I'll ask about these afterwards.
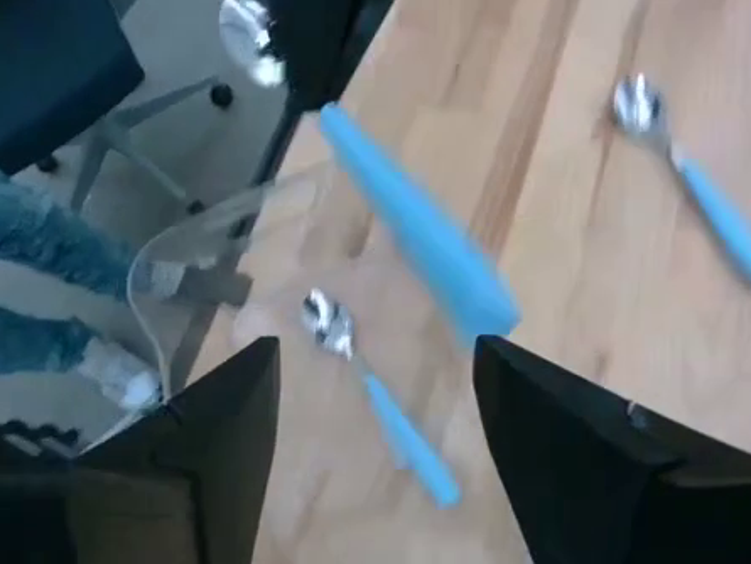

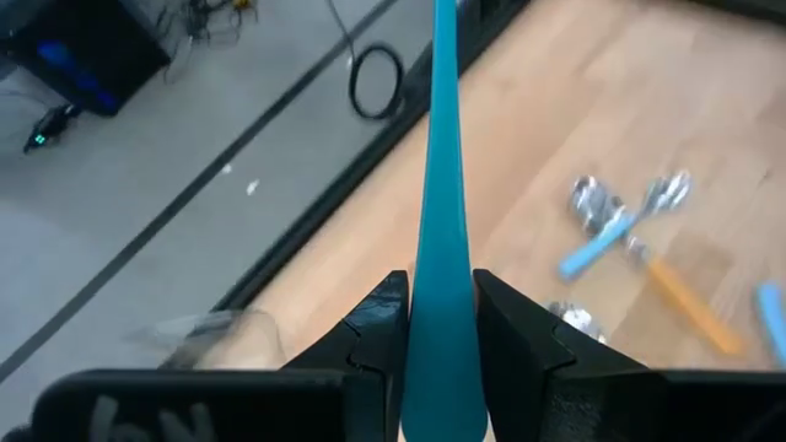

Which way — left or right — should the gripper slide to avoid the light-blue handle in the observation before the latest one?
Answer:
left
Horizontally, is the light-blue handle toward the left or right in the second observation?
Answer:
right
